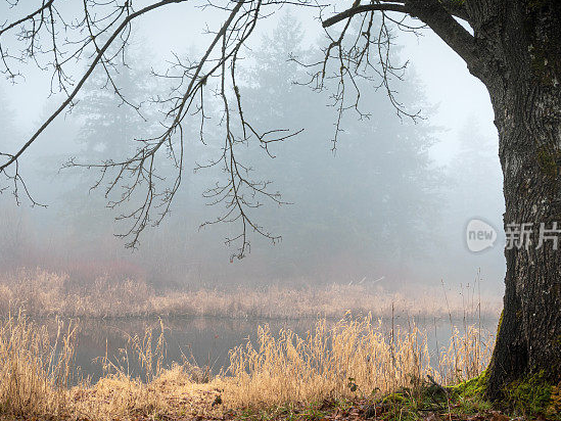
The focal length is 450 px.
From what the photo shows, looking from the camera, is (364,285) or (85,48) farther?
(364,285)

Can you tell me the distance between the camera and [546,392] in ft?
9.82

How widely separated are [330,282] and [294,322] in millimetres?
5981

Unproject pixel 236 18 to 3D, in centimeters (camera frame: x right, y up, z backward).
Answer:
(-45, 197, -479)

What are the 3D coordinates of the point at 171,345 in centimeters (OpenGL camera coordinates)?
(-296, -368, -1208)

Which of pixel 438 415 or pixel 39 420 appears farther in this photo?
pixel 39 420

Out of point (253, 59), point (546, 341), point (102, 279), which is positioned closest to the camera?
point (546, 341)

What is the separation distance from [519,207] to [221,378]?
5971 millimetres

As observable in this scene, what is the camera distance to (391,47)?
20.7 meters

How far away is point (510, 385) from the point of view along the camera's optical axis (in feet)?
10.5

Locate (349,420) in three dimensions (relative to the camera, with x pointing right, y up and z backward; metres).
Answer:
(0.58, -1.76, -3.68)

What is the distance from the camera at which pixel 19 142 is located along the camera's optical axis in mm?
37517

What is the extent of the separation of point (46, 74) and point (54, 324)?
12245mm

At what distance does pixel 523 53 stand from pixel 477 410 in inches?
104

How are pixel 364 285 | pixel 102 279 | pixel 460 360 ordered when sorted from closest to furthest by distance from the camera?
pixel 460 360 < pixel 102 279 < pixel 364 285

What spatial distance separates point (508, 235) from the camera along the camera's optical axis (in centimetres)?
352

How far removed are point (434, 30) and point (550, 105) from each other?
1.29 metres

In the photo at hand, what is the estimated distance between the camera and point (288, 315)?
16.5 metres

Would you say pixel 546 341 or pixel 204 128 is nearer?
pixel 546 341

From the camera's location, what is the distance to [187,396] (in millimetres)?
6231

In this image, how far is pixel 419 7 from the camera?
13.2ft

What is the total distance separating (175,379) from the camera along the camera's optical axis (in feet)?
24.3

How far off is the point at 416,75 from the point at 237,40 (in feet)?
71.0
